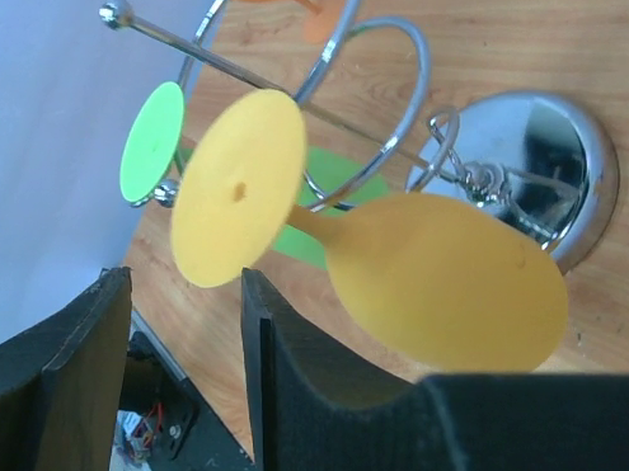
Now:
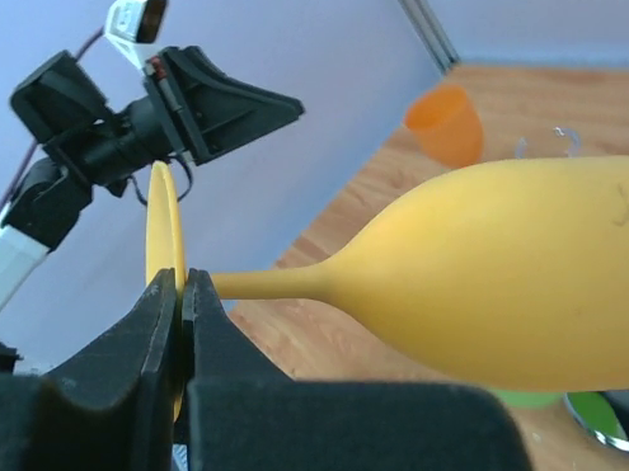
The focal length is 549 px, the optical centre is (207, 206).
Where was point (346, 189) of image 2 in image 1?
[207, 70]
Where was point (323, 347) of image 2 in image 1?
hidden
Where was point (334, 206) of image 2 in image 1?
[199, 92]
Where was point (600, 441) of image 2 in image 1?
hidden
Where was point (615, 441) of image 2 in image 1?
hidden
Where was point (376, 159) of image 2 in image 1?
[227, 24]
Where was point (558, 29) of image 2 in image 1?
out of view
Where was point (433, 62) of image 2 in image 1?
out of view
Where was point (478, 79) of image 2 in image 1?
out of view
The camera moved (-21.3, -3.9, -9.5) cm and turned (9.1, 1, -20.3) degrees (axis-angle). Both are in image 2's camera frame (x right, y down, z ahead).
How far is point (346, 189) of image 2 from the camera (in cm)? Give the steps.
Same point in image 1: (207, 70)
Lens distortion: small
Corrected for the turn = (207, 70) rotated by (-9.1, -1, 20.3) degrees = (229, 165)
Shift in x = 229 - 346 = -117 px
Pixels from centre = 229 - 207 = 22 px
Depth = (focal length * move right - pixels from centre * move ahead) / shift = (549 * (-21.3) - 22 * (-9.5)) / (-117) = (-11693.7 - (-209)) / (-117) = -11484.7 / (-117) = 98.2 cm
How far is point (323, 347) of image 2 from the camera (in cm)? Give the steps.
Same point in image 1: hidden, so can't triangulate
Depth by eye ~ 76.7 cm
